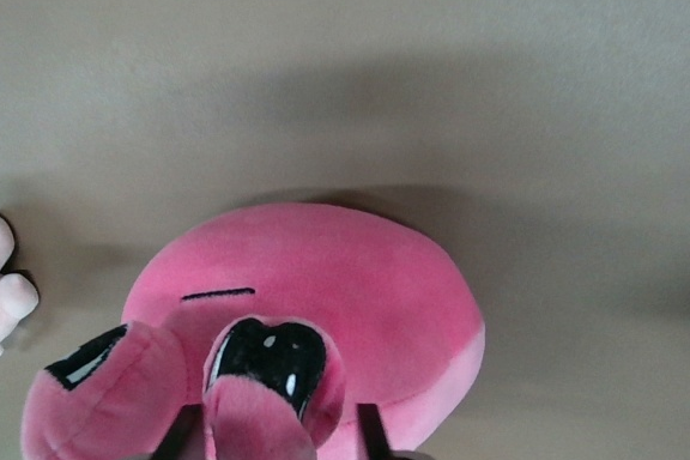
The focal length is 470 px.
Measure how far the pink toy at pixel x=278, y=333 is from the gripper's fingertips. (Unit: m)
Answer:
0.037 meters
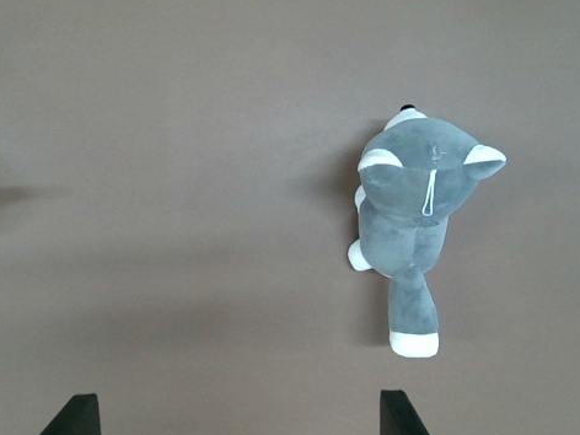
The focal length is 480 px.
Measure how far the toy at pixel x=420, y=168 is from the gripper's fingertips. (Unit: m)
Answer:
0.346 meters
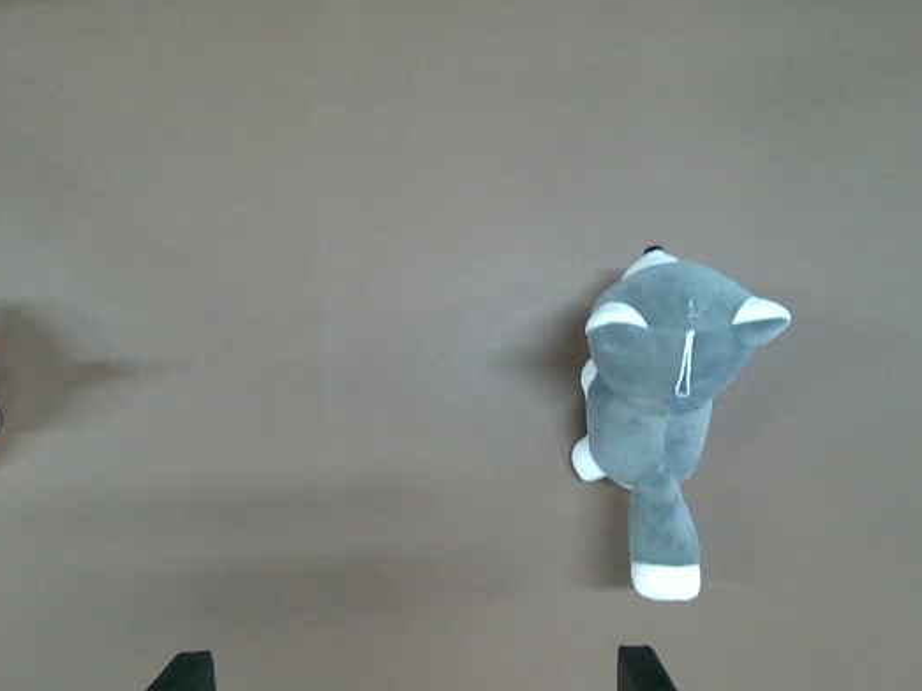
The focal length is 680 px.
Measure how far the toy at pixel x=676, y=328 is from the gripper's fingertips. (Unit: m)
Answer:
0.361 meters
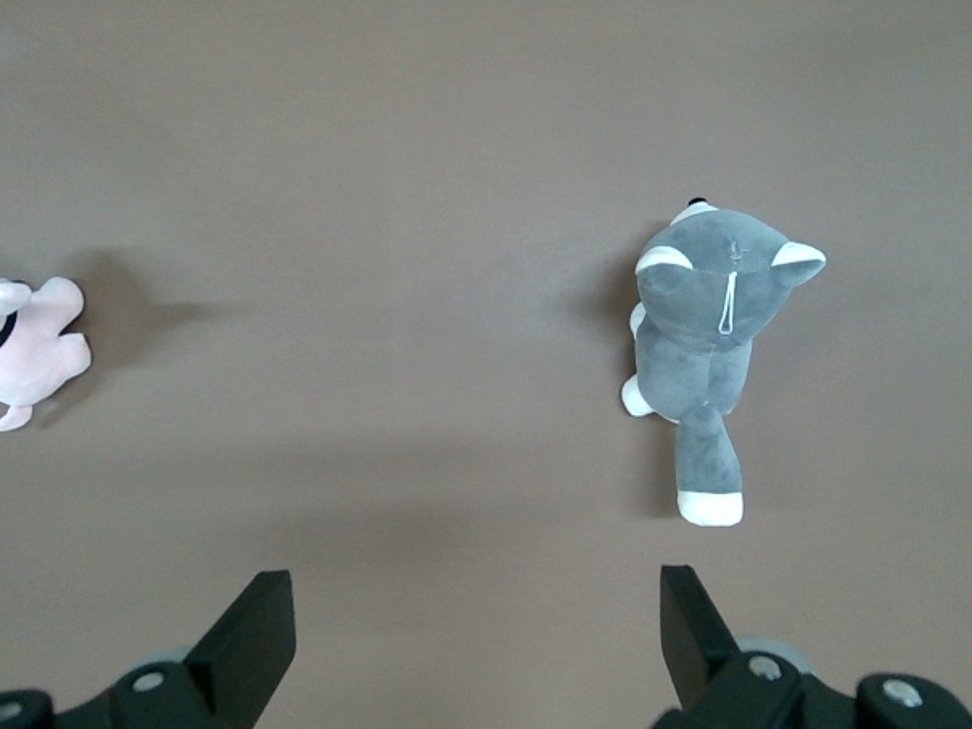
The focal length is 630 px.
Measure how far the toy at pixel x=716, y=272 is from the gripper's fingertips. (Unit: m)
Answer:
0.356 meters
